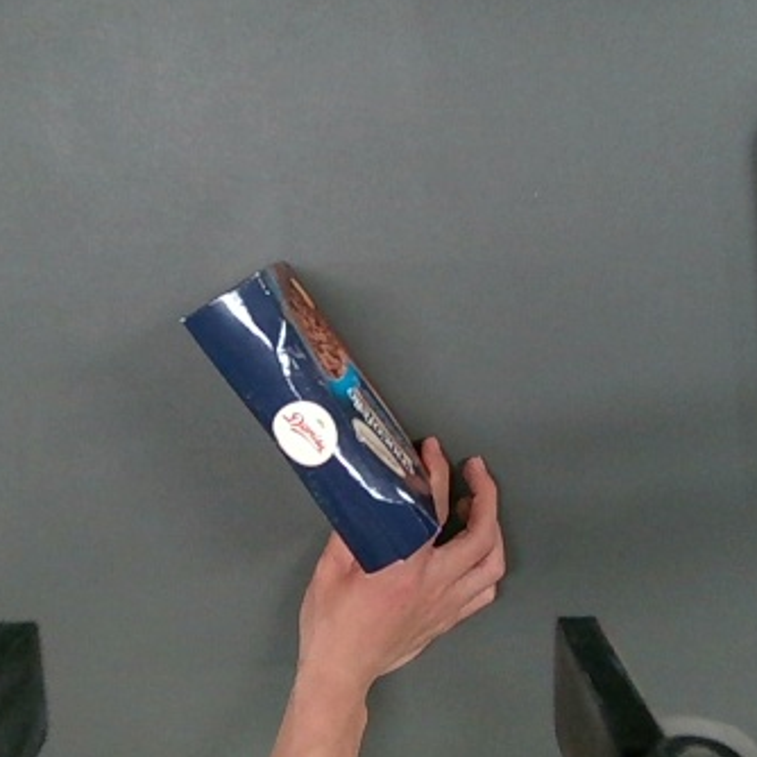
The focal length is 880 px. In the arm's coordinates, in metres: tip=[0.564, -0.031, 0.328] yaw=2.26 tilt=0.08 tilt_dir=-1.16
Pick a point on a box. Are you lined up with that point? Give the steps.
Box: at (381, 474)
Spot straight below the gripper: (368, 363)
Error right in the image ~ 0.008 m
Error up in the image ~ -0.042 m
Image right, in the arm's axes = (cos(yaw), sin(yaw)) = (cos(2.26), sin(2.26)) = (-0.636, 0.772)
Image up, in the arm's axes = (-sin(yaw), cos(yaw)) = (-0.772, -0.636)
Move = error right * image right + error up * image up = 0.008 * (-0.636, 0.772) + (-0.042) * (-0.772, -0.636) = (0.027, 0.033) m
Goal = tip + move = (0.564, -0.031) + (0.027, 0.033) = (0.591, 0.002) m
Length of the move = sqrt(0.027**2 + 0.033**2) = 0.043 m
Lined up (within 0.02 m)? 0.043 >= 0.02, so no
